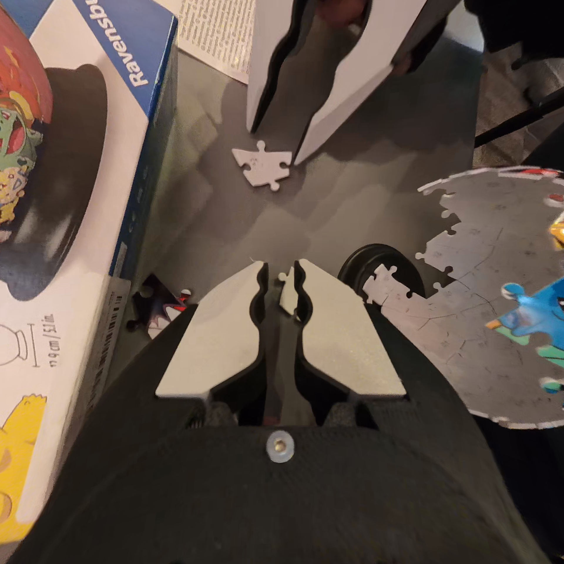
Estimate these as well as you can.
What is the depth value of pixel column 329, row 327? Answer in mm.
~83 mm.

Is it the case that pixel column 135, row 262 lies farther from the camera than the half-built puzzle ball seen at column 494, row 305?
No.

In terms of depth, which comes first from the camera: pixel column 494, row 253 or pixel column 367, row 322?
Pixel column 367, row 322.

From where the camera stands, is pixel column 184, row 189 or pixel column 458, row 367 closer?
Pixel column 184, row 189.

